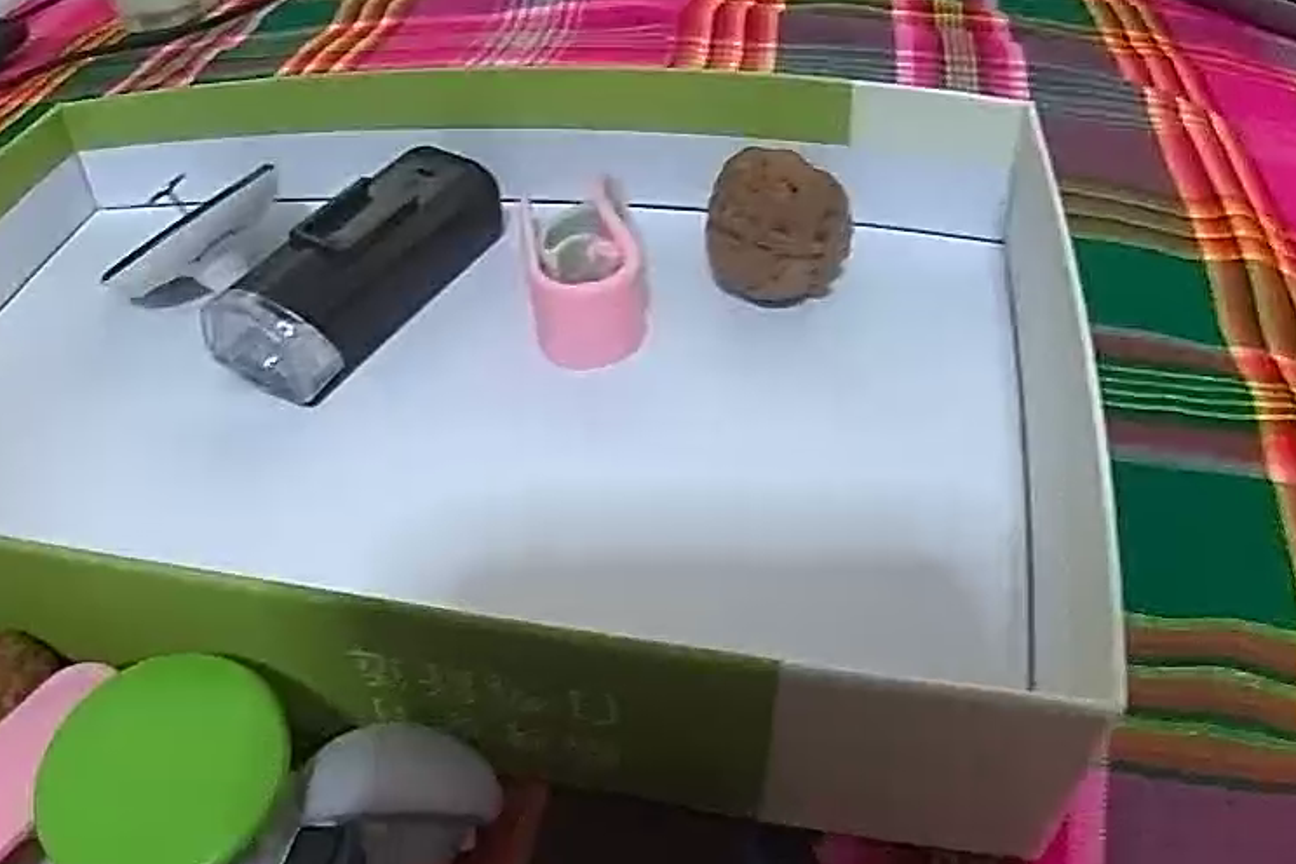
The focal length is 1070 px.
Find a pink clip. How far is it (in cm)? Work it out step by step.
Location: (582, 265)
Edge pixels: (528, 287), (645, 262)
Size in pixels = √((645 − 528)² + (287 − 262)²) = 120 px
Real size ≈ 2.2 cm
Distance = focal length × real size ÷ size in pixels = 1070 × 2.2 ÷ 120 = 19.6 cm
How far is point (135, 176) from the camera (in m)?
0.26
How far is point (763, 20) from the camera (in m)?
0.30
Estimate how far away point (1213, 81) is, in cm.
26.7
